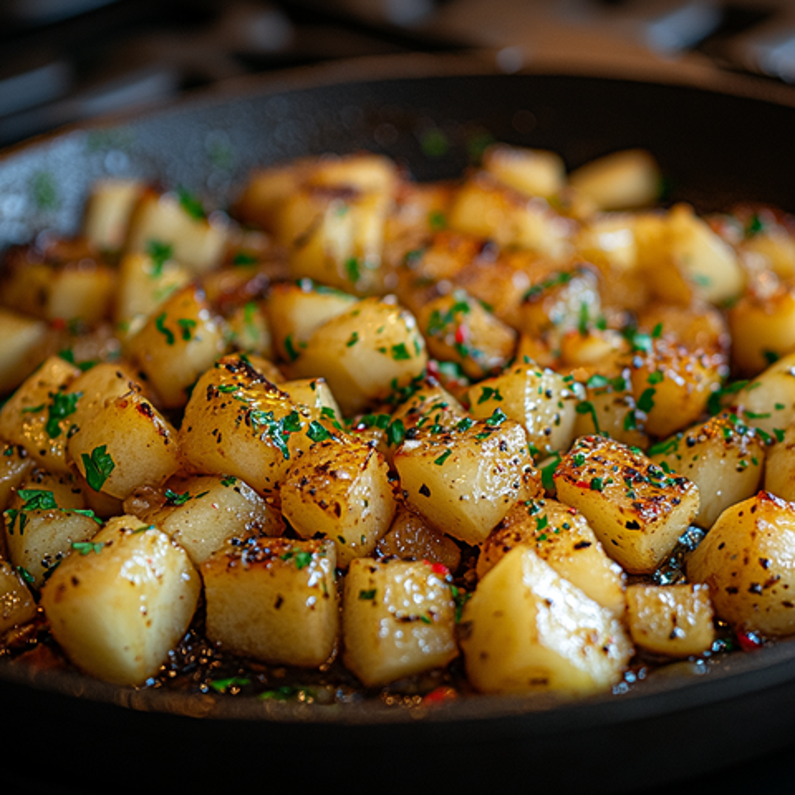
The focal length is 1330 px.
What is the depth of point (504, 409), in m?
0.274
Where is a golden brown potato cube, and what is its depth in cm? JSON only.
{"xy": [539, 631], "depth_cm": 22.1}
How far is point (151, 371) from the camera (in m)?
0.290
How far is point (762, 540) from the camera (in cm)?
23.9
